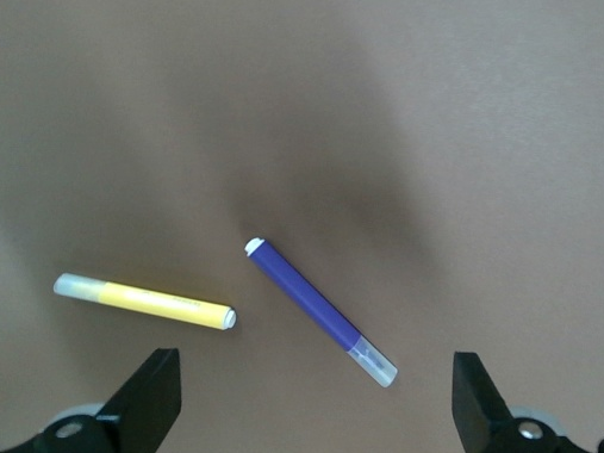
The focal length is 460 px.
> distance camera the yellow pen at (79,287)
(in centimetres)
~33.1 centimeters
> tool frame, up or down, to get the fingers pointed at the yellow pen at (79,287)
Down
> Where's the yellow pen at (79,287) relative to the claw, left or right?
Left
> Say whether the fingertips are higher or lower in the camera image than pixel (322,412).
Higher
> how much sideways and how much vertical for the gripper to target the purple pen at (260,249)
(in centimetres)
Left 4.7 centimeters / up 0.7 centimeters
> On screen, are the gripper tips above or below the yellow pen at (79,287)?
Below
